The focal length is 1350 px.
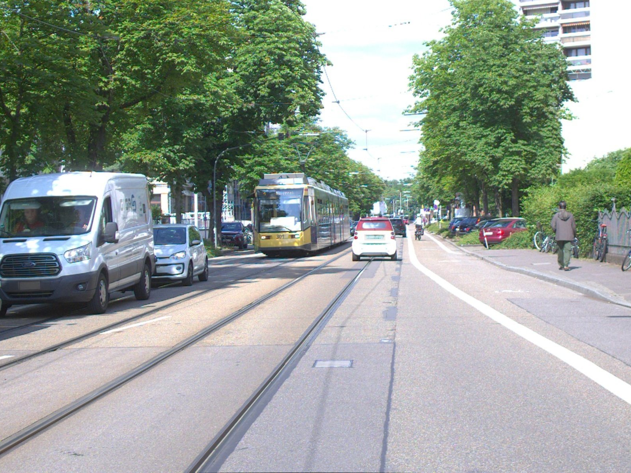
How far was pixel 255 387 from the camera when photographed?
12142 millimetres

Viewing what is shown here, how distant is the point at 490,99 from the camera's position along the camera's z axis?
235 feet

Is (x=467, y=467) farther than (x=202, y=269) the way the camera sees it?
No

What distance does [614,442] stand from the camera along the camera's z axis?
29.3 feet

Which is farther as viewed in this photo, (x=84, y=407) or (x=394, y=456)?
(x=84, y=407)

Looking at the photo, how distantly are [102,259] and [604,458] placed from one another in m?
14.7

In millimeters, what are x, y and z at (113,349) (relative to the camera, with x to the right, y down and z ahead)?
(-2403, 1334, 16068)

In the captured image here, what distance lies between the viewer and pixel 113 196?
76.4 ft

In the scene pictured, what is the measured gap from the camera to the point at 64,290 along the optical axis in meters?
21.8

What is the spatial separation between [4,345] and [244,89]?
47270mm

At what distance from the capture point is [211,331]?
18.4 meters

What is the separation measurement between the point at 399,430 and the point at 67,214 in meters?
15.1

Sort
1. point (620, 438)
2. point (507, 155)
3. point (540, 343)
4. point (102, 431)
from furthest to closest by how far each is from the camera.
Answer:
1. point (507, 155)
2. point (540, 343)
3. point (102, 431)
4. point (620, 438)

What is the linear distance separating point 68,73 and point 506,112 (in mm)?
37883

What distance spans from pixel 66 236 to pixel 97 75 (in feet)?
70.4

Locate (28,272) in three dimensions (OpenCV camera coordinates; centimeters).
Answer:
(-466, 58, 2186)

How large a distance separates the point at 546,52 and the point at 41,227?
54.5 metres

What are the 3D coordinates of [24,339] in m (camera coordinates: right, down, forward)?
(-3.82, 1.35, 17.71)

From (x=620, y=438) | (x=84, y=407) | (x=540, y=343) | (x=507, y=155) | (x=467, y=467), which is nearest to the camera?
(x=467, y=467)

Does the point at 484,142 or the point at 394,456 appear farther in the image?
the point at 484,142

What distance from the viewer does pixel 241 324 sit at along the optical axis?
756 inches

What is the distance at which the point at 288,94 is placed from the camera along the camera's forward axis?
2804 inches

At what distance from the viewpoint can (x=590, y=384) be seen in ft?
39.5
